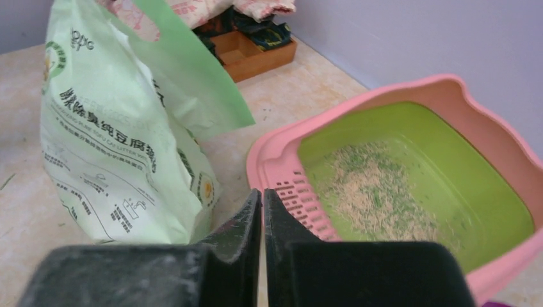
1. To put the light green bag at 140,94 dead centre, is aiming the camera a bit more to the left the correct fix?
Yes.
2. Suppose a toy car drives from the light green bag at 140,94 straight to the photo's right side. Does it have to cross the middle of the photo?
Yes.
3. Sliding the litter box at 474,166 straight sideways out of the frame, which way is the longer trip, left or right?
Left.
